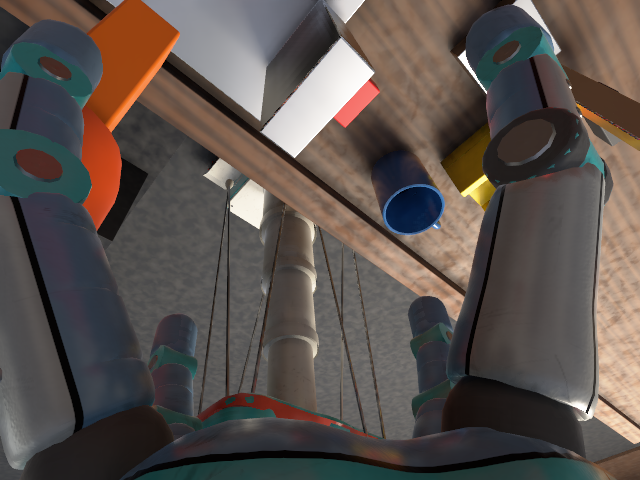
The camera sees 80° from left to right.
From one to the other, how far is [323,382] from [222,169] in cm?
182.1

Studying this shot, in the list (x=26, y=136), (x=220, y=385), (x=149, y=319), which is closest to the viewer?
(x=26, y=136)

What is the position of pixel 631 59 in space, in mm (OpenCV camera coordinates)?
(446, -259, 548)

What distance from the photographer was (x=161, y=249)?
182.4 centimetres

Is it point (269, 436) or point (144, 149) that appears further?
point (144, 149)

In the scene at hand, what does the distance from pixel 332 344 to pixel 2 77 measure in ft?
8.019

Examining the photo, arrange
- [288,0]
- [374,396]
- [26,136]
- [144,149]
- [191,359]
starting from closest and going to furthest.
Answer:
[26,136], [191,359], [288,0], [144,149], [374,396]

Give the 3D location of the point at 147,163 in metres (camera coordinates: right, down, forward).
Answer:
(-0.635, -0.282, 1.410)

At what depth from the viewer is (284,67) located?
0.381m

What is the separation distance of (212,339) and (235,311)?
295mm

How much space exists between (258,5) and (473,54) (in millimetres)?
418

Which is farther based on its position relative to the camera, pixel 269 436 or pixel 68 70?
pixel 68 70

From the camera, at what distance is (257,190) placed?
138.1cm

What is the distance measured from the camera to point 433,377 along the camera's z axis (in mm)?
122

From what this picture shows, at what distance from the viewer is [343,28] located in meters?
0.354

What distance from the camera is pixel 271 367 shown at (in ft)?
2.543

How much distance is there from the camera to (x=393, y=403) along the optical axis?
2.957 meters

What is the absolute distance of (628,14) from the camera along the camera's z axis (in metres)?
0.510

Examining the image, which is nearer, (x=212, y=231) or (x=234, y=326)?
(x=212, y=231)

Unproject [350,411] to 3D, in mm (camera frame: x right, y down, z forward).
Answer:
(238, 1338, 2987)

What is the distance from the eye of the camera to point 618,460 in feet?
13.276

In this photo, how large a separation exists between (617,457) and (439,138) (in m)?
5.082
